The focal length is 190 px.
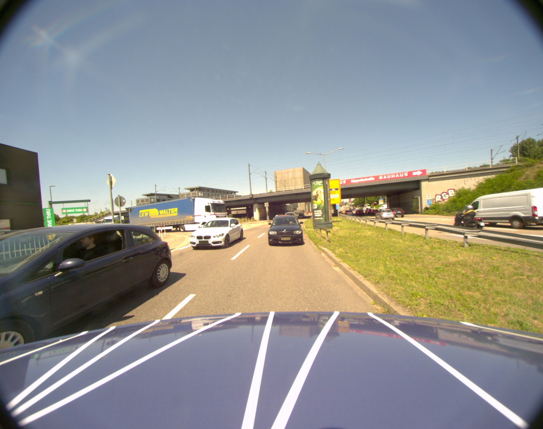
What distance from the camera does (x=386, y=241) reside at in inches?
378

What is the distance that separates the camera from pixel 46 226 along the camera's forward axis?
12406 mm

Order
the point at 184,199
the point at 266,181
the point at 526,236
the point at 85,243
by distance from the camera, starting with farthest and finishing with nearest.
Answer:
1. the point at 266,181
2. the point at 184,199
3. the point at 526,236
4. the point at 85,243

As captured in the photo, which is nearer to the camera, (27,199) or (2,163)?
(2,163)

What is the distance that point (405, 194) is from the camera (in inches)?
1681

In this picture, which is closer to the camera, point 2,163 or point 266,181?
point 2,163

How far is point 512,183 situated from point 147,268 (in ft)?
131

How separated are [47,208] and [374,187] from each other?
43.9m

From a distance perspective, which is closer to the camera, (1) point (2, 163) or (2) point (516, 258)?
(2) point (516, 258)

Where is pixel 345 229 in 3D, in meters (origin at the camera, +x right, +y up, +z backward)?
(5.47, -1.00, -14.28)

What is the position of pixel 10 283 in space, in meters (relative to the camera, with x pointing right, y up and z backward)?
(-3.00, -0.76, -2.18)

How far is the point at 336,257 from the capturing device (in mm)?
6252

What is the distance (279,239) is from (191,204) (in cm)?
1717

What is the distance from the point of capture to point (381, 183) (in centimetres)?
3585

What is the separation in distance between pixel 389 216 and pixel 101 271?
97.7ft

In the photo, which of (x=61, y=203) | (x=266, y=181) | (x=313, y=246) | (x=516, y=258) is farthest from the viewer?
(x=266, y=181)

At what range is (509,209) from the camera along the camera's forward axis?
41.7ft

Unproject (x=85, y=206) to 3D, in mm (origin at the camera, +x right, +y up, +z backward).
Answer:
(-12507, 711, -12725)

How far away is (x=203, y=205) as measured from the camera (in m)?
21.6

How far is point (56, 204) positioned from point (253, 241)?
13.2 m

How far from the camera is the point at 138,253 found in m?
3.69

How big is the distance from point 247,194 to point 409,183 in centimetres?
3556

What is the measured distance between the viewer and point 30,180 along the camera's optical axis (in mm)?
14178
